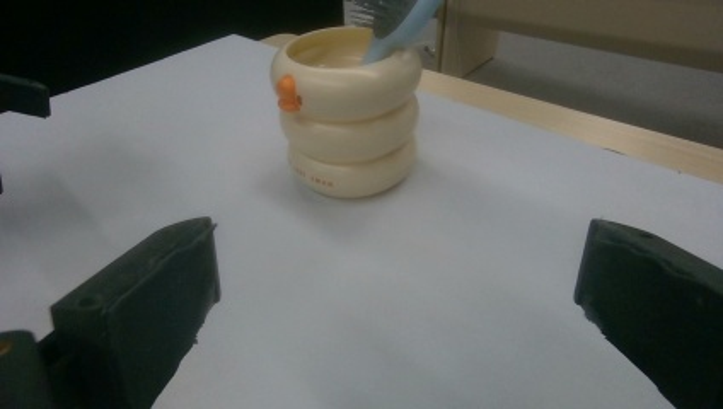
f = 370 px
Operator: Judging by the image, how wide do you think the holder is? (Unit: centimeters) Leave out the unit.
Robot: 9.5
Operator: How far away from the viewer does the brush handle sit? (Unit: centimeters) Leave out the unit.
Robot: 21.9
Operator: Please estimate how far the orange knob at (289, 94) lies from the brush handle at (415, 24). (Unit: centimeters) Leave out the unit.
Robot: 8.6
